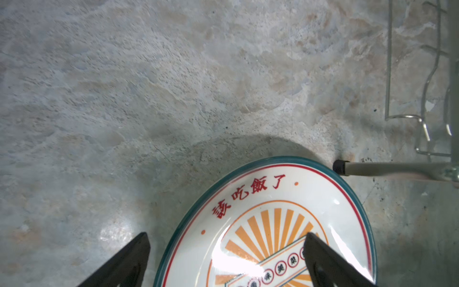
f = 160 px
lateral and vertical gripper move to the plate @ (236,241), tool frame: right by 9 mm, down by 35 mm
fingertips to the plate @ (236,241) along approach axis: 24 mm
